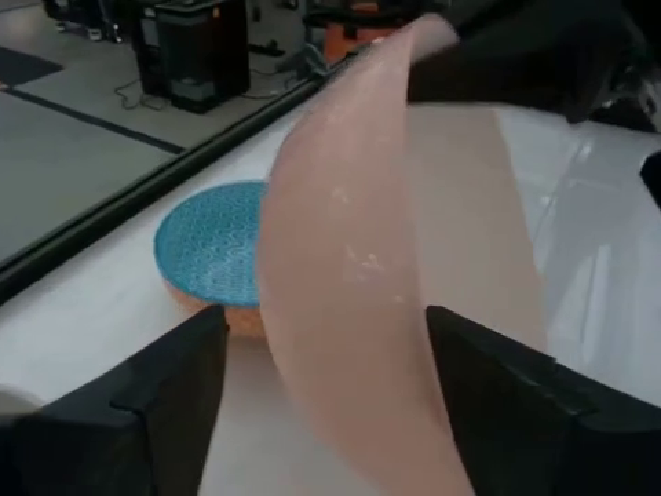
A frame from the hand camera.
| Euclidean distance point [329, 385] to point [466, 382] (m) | 0.04 |
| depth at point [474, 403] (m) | 0.09 |
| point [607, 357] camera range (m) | 0.29 |
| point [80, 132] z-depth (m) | 2.30 |
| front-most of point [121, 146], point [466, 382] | point [466, 382] |
